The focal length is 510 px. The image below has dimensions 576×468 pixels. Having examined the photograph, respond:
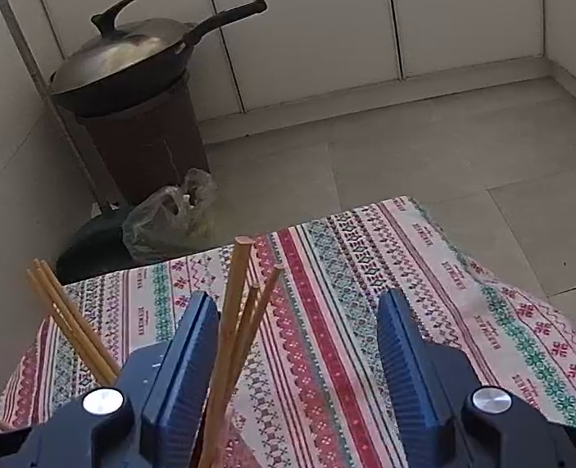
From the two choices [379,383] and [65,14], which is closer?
[379,383]

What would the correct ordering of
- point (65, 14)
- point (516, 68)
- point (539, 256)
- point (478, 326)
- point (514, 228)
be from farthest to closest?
1. point (516, 68)
2. point (65, 14)
3. point (514, 228)
4. point (539, 256)
5. point (478, 326)

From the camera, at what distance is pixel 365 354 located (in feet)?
1.392

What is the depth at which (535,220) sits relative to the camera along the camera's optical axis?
0.856 meters

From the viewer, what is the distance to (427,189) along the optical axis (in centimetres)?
99.5

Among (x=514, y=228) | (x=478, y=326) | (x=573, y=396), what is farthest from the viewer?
(x=514, y=228)

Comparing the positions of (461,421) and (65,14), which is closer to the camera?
(461,421)

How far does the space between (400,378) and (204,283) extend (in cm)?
45.8

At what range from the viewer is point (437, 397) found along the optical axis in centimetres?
8.3

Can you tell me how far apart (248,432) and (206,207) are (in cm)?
64.9

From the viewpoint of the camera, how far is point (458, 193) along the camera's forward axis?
0.962m

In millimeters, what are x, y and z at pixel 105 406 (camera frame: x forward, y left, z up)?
(79, 31, -30)

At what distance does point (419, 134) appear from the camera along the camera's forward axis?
1147mm

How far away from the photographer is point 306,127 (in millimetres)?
1271

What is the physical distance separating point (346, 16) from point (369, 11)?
0.055m

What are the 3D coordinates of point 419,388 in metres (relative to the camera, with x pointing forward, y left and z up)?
(0.086, -0.023, -0.028)

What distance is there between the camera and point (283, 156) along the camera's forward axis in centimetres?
120.6

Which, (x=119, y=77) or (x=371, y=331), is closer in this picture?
(x=371, y=331)

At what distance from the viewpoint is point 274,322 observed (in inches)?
18.82

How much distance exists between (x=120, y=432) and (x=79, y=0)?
1.166m

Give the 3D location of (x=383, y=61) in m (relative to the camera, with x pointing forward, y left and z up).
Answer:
(1.155, -0.232, 0.413)

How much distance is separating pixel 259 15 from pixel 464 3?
0.488 meters

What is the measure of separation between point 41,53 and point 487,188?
1.009m
